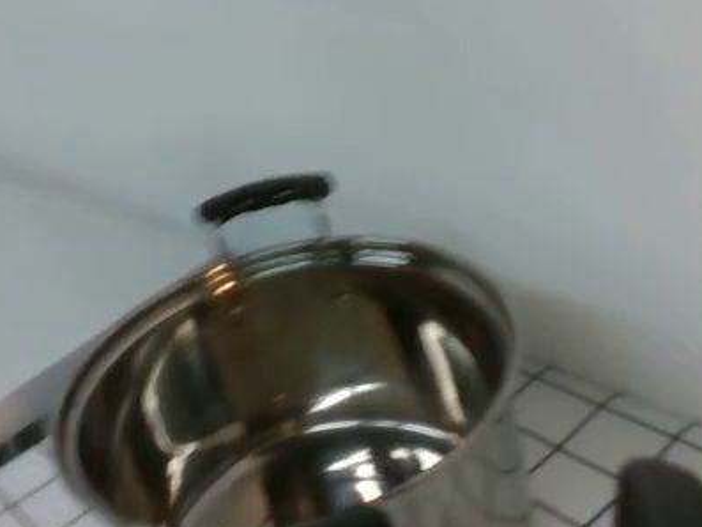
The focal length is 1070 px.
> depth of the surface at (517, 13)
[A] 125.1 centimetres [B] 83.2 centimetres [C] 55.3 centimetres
C
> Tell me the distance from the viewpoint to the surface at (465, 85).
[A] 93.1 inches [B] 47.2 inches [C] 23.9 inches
C
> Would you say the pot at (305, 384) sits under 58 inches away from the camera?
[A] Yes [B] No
A
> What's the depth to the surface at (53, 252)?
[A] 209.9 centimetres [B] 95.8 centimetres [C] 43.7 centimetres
B
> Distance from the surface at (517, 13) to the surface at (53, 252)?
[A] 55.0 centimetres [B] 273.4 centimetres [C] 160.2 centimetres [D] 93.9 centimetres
A
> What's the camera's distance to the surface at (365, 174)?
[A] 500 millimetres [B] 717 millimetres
B
